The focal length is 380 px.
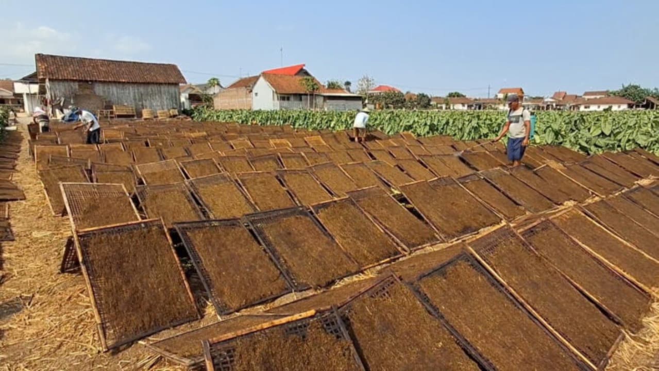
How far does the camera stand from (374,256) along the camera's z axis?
156 inches

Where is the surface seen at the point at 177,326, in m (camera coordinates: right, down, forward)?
(-1.14, 1.06, 2.85)

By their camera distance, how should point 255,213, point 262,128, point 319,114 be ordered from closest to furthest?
point 255,213
point 262,128
point 319,114

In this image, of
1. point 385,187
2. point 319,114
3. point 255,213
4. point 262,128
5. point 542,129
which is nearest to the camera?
point 255,213

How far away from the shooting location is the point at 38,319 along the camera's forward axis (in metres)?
2.96

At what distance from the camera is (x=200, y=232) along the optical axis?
3.53 metres

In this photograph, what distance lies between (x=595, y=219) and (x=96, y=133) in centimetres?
1130

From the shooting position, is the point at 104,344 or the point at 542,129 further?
the point at 542,129

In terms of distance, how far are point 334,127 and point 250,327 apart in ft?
61.1

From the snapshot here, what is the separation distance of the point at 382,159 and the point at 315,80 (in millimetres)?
42643

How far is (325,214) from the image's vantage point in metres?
4.28

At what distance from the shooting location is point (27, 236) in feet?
15.3

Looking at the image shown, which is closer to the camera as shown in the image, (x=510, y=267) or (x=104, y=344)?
(x=104, y=344)

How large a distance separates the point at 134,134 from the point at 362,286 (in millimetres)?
11733

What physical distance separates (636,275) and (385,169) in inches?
151

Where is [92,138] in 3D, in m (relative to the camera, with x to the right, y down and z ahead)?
(-6.45, -1.27, 10.37)

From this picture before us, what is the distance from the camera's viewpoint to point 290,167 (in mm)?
7035

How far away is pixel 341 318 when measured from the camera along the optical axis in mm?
2281

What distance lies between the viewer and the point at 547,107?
58.6 meters

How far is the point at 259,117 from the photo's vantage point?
27141mm

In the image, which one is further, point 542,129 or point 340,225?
point 542,129

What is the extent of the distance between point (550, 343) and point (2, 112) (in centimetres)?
2703

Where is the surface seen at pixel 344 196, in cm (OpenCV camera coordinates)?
(22, 15, 548)
